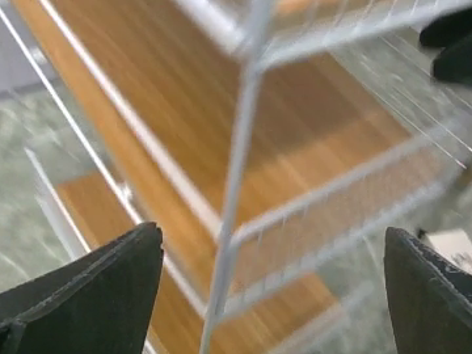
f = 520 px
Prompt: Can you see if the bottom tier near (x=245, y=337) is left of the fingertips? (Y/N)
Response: Y

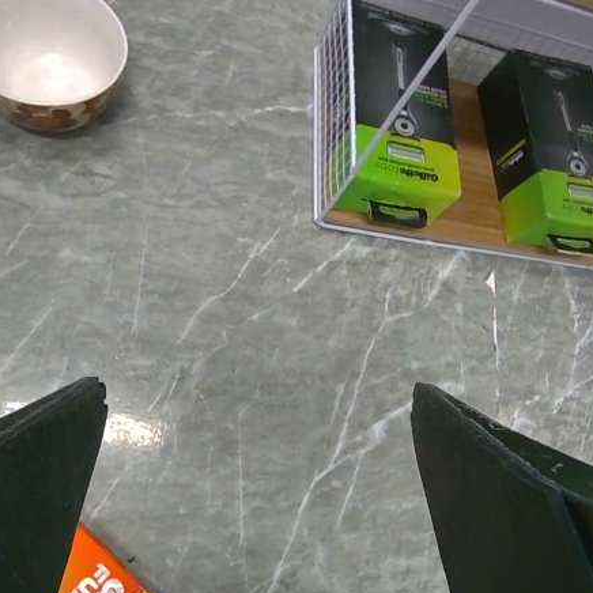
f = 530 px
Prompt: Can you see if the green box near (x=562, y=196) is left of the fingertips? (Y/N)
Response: N

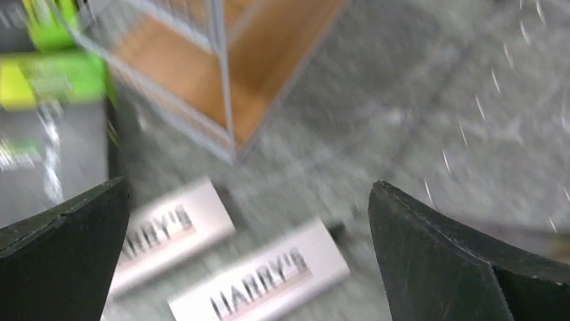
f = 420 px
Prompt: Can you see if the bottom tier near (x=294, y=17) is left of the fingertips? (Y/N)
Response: N

